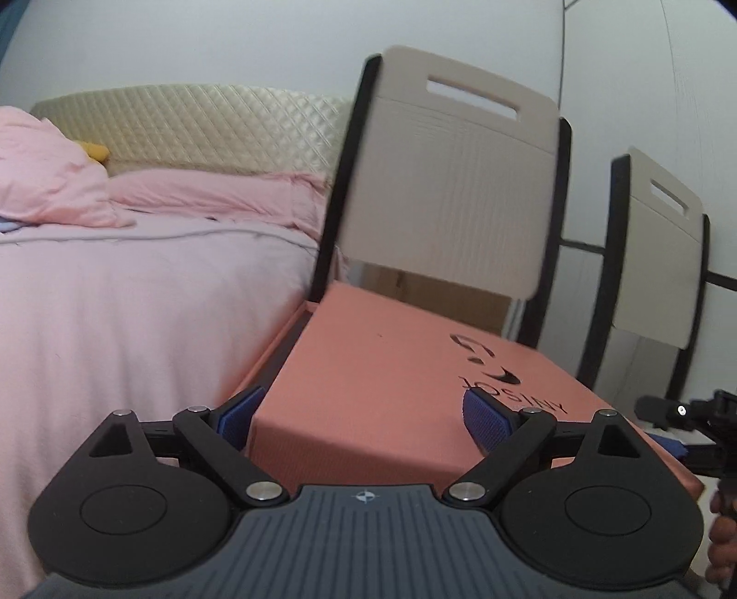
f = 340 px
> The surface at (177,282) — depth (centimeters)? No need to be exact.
The surface at (177,282) sits about 21 centimeters away.
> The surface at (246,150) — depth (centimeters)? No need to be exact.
The surface at (246,150) sits about 108 centimeters away.
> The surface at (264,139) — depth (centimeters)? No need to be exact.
The surface at (264,139) sits about 108 centimeters away.
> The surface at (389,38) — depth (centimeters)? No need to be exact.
The surface at (389,38) sits about 108 centimeters away.
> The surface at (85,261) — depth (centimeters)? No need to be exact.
The surface at (85,261) sits about 17 centimeters away.
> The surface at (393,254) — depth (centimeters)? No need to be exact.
The surface at (393,254) sits about 45 centimeters away.
